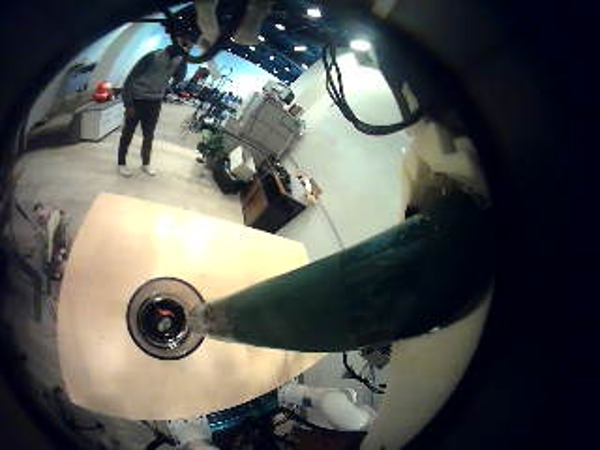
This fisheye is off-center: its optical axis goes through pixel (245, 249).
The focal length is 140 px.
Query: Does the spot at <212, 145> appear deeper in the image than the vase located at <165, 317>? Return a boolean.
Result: true
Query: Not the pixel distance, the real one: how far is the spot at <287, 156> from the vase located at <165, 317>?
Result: 2.48 m
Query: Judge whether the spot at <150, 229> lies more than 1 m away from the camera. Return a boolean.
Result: false
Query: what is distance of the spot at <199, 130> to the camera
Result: 2.51 m
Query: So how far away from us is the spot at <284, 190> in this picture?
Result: 1.39 m
